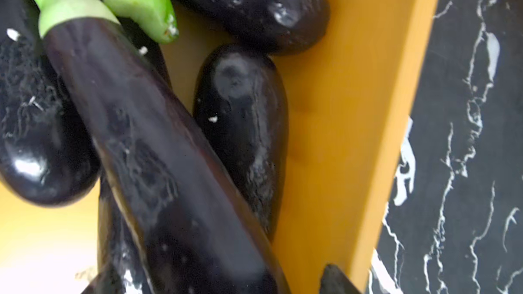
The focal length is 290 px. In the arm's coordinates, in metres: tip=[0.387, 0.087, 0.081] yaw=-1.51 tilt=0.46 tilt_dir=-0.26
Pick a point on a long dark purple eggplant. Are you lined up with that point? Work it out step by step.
Long dark purple eggplant: pixel (215, 275)
Spot straight below the gripper: (224, 281)
Offset right in the picture ≈ -0.005 m
Offset up in the picture ≈ 0.010 m
Picture right, in the arm's axes = (cos(yaw), sin(yaw)) = (cos(-1.51), sin(-1.51)) = (0.061, -0.998)
Picture up, in the arm's axes = (-sin(yaw), cos(yaw)) = (0.998, 0.061)
Move = offset right × picture right + offset up × picture up = -0.005 × (0.061, -0.998) + 0.010 × (0.998, 0.061) = (0.010, 0.006) m
Target = tip + move = (0.387, 0.087) + (0.010, 0.006) = (0.397, 0.093) m
Distance to move = √(0.010² + 0.006²) = 0.012 m
Lined up (within 0.02 m)? 0.012 < 0.02, so yes
